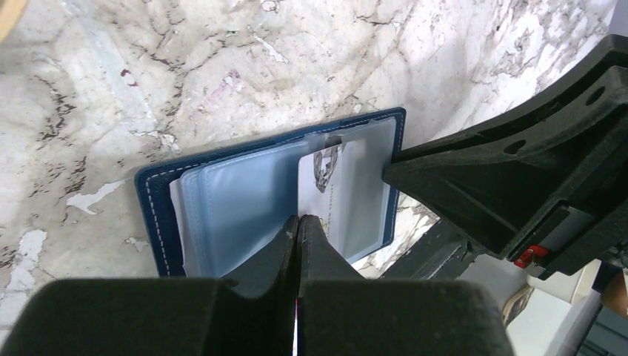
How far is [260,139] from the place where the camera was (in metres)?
0.15

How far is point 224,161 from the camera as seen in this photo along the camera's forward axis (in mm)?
133

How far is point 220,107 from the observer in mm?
129

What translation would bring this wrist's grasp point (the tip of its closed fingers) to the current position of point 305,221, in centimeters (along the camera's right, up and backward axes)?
(0.2, 0.2, 1.6)

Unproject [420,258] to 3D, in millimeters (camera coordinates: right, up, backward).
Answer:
(99, -73, -307)

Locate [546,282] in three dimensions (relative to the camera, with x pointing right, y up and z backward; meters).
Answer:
(0.451, -0.198, -0.626)

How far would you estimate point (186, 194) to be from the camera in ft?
0.41

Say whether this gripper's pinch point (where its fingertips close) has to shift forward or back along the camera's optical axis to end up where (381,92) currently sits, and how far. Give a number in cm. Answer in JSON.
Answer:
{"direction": "forward", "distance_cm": 3.9}

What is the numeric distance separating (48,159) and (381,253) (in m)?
0.21

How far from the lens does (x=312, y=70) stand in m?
0.15

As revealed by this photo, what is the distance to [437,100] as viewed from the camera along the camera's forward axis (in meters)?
0.23

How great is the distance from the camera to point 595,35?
0.41 meters

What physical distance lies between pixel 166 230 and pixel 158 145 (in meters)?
0.03

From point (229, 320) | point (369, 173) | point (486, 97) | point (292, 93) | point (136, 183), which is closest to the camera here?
point (229, 320)

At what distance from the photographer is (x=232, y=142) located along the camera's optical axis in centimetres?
13.8

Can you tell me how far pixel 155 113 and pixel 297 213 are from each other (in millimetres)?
84

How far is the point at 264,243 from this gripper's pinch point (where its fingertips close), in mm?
26

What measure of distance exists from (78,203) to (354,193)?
0.13 meters

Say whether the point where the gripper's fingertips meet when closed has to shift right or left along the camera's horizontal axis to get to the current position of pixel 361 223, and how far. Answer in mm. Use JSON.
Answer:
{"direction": "right", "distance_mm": 36}

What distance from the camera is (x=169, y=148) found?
122 mm

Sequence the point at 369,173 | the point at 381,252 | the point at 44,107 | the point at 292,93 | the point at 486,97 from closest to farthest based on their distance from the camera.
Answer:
the point at 44,107 → the point at 292,93 → the point at 369,173 → the point at 381,252 → the point at 486,97

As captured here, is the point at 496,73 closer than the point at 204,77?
No

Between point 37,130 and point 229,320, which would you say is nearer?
point 229,320

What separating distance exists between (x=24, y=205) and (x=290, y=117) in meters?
0.10

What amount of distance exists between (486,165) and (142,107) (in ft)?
0.50

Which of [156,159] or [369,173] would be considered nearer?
[156,159]

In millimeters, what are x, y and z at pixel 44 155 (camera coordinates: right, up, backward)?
(-85, 8, -98)
